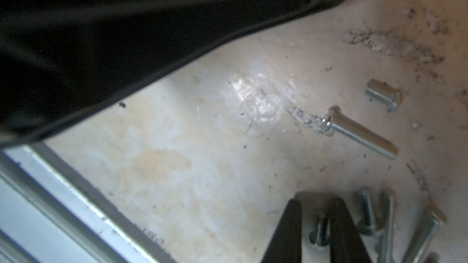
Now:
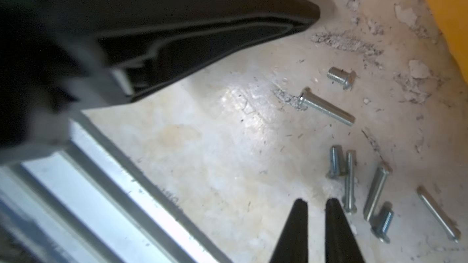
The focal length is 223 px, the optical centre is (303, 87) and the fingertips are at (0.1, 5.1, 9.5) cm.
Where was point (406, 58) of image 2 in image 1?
out of view
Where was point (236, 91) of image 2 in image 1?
[237, 109]
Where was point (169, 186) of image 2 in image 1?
[152, 225]
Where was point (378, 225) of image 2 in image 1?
out of view
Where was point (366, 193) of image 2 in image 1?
[407, 242]
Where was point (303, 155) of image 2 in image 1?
[326, 193]
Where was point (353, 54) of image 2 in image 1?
[401, 62]
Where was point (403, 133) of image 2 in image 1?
[462, 169]
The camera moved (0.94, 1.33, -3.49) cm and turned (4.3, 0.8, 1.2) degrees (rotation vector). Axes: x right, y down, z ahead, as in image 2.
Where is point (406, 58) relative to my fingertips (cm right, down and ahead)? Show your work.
Same point in image 1: out of view, so can't triangulate
Depth by eye ≈ 12.2 cm
Right of the camera = (x - centre x) × depth / focal length = (406 - 303) × 12.2 / 223 = 5.6 cm
Down from the camera = (y - centre y) × depth / focal length = (58 - 87) × 12.2 / 223 = -1.6 cm
From the fingertips = (right, down, depth) - fingertips = (5.6, -1.6, 12.2) - (0.1, 5.1, 9.5) = (5.5, -6.7, 2.7) cm
Would closing now pinch that exact spot? no
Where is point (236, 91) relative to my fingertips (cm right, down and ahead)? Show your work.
Same point in image 1: (237, 109)
Lens distortion: small
With the camera's turn undone = (237, 109) rotated by (-4.3, -0.8, -1.2) degrees = (234, 128)
Parallax in y = 128 - 91 = 37 px
Pixels from centre = 128 - 87 = 41 px
Depth = (focal length × move down - pixels from centre × move ahead) / parallax = (223 × 1.33 - 41 × (-3.49)) / 37 = (296.59 - (-143.09)) / 37 = 439.68 / 37 = 11.9 cm
Right of the camera = (x - centre x) × depth / focal length = (236 - 303) × 11.9 / 223 = -3.6 cm
Down from the camera = (y - centre y) × depth / focal length = (91 - 87) × 11.9 / 223 = 0.2 cm
From the fingertips = (right, down, depth) - fingertips = (-3.6, 0.2, 11.9) - (0.1, 5.1, 9.5) = (-3.7, -4.9, 2.4) cm
Would closing now pinch that exact spot? no
